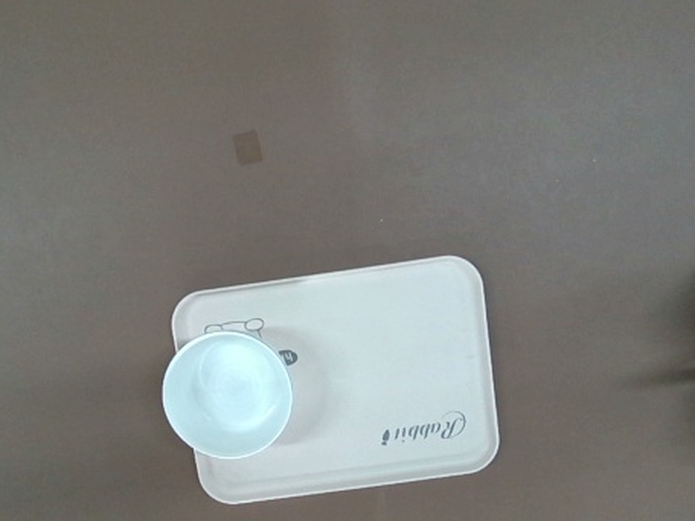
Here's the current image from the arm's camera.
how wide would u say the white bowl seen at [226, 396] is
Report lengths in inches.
4.7 inches
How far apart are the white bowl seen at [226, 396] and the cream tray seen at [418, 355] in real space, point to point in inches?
7.6 inches
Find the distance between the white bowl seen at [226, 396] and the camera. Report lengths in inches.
22.9 inches
